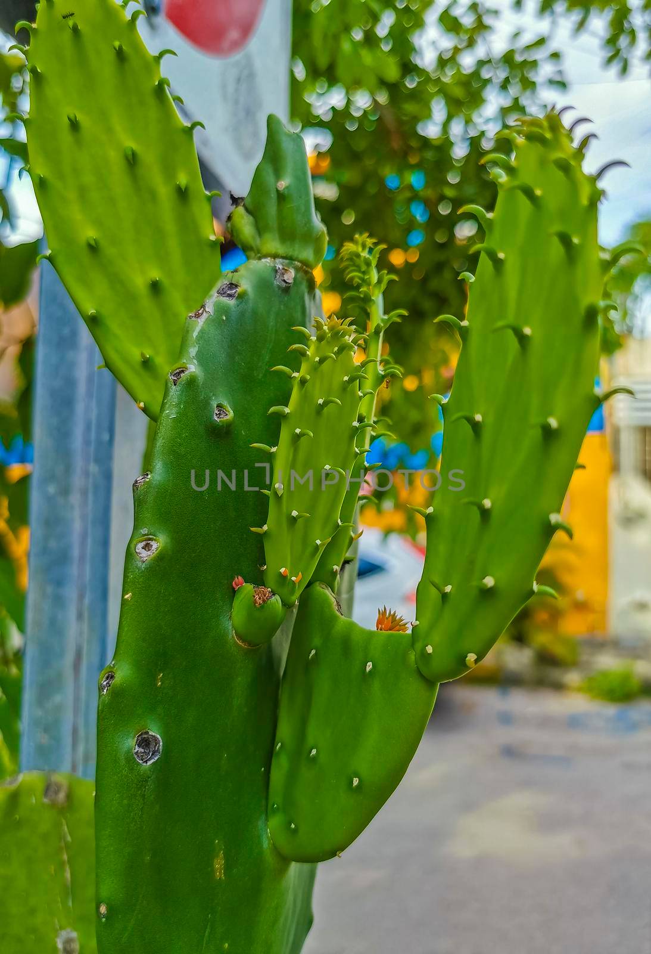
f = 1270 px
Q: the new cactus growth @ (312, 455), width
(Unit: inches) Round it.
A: 1 inch
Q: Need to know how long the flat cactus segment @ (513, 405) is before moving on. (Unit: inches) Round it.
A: 7 inches
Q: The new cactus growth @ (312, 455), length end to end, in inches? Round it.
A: 4 inches
